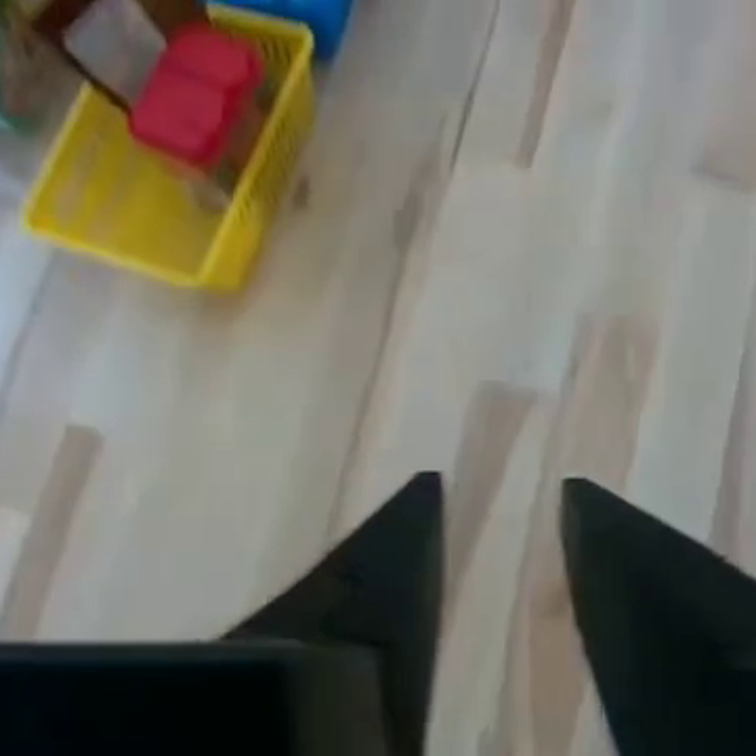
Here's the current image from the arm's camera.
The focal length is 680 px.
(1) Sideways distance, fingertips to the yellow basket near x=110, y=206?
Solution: I'd say 201 millimetres to the left.
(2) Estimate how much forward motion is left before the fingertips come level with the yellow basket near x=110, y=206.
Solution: Approx. 303 millimetres.
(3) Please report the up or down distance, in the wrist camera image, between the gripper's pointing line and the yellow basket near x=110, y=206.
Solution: 19 millimetres up.
